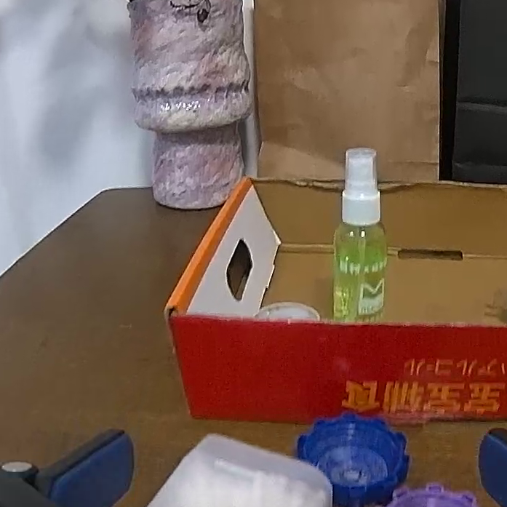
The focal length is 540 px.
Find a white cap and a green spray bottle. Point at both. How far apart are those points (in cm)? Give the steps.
White cap: pixel (361, 196), depth ~ 30.5 cm
Green spray bottle: pixel (361, 243), depth ~ 31.6 cm
Gap in the image plane ~ 2.6 cm
Depth gap = 31.6 - 30.5 = 1.1 cm
Distance = sqrt(gap in the image plane**2 + depth gap**2) = sqrt(2.6**2 + 1.1**2) = 2.8 cm
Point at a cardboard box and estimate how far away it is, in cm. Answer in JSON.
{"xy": [446, 354], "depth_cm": 26.4}
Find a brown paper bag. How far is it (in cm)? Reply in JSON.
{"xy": [345, 42], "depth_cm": 54.1}
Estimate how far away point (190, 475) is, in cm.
21.2
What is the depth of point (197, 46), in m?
0.50
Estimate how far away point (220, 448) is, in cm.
22.5
